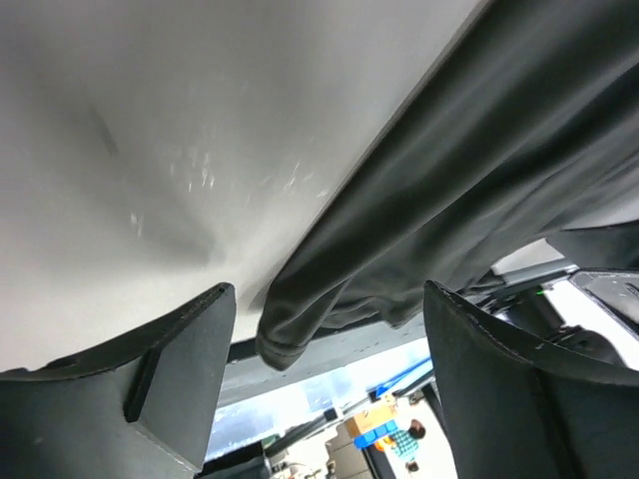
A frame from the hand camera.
**How far in front of the tool tip does the black t-shirt located at [449, 190] sit along the gripper's pointing direction, ignoring sideways offset (centimetres)?**
3.1 centimetres

**How far is the black t-shirt located at [449, 190] laterally from where the fingertips are (centimetres)?**
4.7 centimetres to the right

